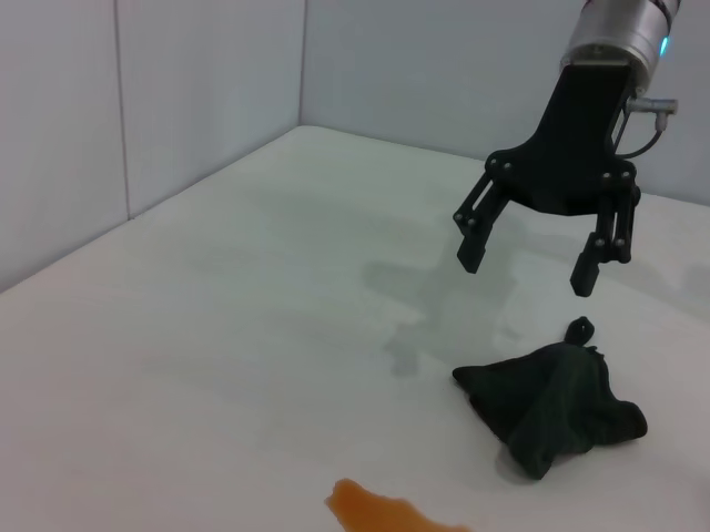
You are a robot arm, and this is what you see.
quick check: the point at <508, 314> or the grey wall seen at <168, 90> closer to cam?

point at <508, 314>

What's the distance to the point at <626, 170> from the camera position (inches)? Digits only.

16

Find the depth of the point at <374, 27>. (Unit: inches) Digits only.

34

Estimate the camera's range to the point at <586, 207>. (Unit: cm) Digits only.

42

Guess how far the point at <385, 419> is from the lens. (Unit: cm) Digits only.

43

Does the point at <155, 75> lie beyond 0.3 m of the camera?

Yes.

